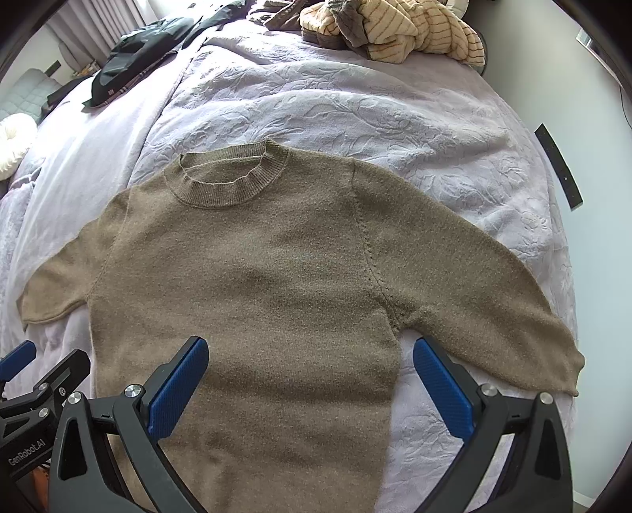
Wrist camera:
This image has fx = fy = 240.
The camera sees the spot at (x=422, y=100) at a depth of 279 mm.
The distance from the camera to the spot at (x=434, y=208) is 238 mm.
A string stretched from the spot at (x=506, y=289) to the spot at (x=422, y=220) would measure 126 mm.
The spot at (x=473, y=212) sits 243 mm from the camera.
